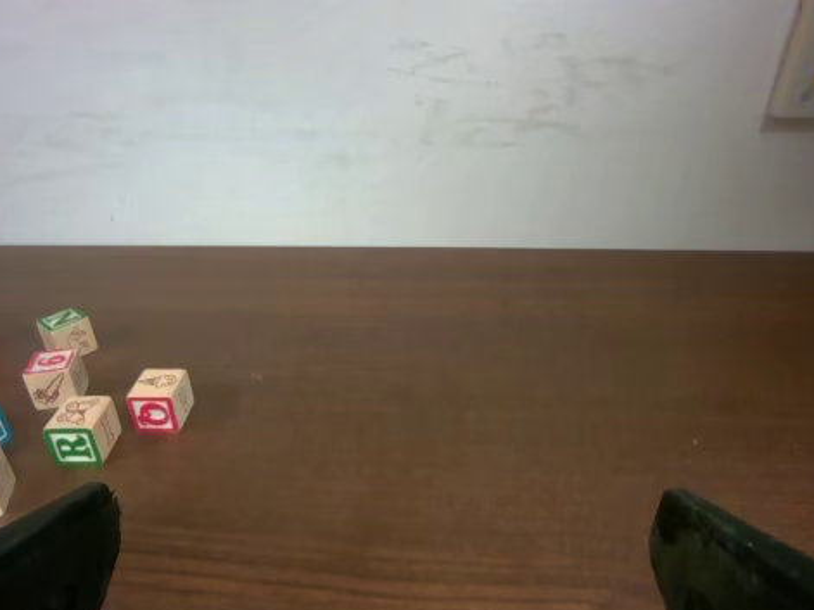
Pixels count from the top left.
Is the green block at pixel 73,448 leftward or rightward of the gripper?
Left, judging by the image.

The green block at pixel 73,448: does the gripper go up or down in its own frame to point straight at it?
Move the gripper down.

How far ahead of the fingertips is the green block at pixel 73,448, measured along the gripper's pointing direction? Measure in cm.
Estimated 19.9 cm.

